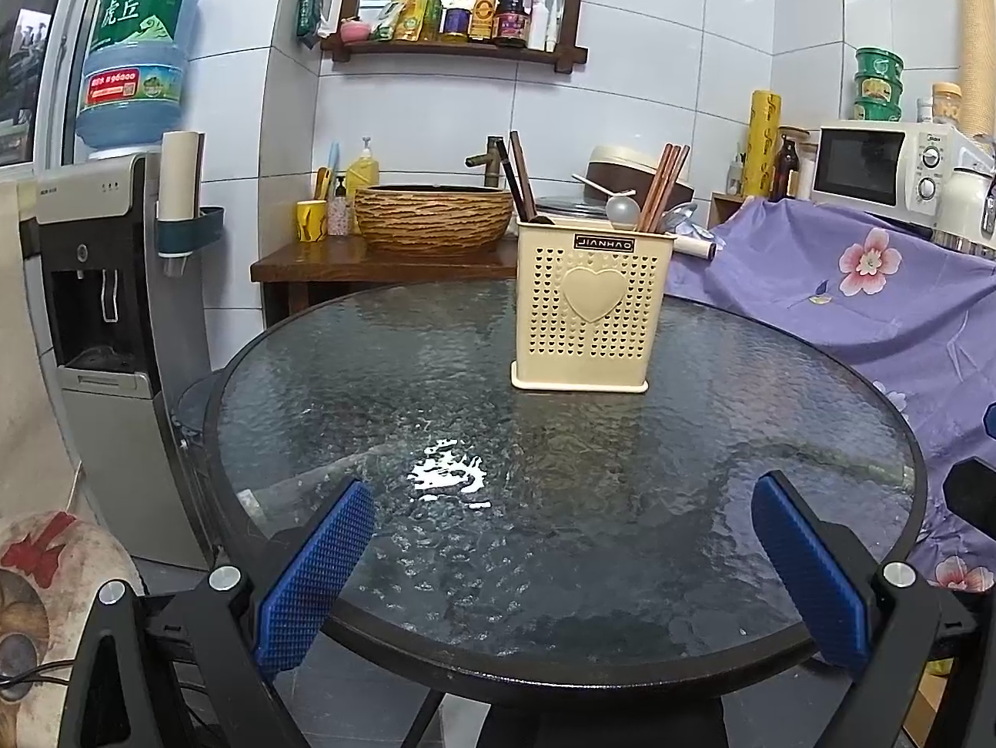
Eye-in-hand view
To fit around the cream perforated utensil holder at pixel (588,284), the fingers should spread 13.2cm.
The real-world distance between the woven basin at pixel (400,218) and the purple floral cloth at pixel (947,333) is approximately 108.3cm.
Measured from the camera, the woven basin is 92.5cm away.
